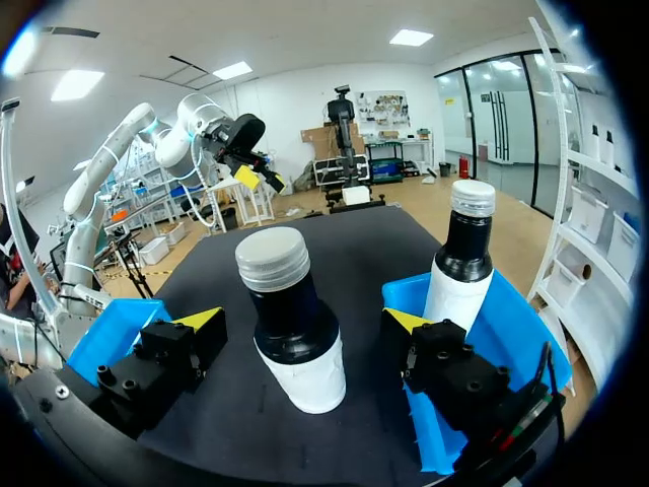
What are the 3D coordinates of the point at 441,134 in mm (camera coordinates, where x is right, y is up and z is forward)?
(2860, 2275, 3719)

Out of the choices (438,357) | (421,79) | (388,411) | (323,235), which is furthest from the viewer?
(421,79)

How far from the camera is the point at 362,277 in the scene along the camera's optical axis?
0.379m

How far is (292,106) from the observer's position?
3.576 meters

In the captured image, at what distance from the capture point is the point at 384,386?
18.9 centimetres

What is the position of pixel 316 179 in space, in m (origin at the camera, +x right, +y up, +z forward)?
(0.078, 0.983, 3.547)

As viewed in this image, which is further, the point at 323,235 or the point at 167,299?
the point at 323,235

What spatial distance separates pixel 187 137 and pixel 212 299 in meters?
0.381

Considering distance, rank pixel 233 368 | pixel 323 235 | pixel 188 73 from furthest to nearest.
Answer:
1. pixel 188 73
2. pixel 323 235
3. pixel 233 368

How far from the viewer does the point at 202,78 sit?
247.7 centimetres

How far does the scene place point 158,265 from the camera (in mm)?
2237

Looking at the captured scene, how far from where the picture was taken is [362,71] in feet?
10.608

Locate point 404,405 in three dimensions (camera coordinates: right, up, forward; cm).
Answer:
(9.7, -17.8, 15.9)

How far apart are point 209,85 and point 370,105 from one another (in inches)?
123.60

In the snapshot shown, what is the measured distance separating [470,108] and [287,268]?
4618mm

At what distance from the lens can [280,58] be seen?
262.2cm

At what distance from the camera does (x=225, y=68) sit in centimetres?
239.3

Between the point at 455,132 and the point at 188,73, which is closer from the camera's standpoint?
the point at 188,73

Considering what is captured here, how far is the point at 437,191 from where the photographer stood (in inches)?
114.27

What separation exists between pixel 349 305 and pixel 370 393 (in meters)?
0.152

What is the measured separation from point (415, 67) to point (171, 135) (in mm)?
4962

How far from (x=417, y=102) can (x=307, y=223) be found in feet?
14.909

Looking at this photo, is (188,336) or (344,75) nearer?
(188,336)
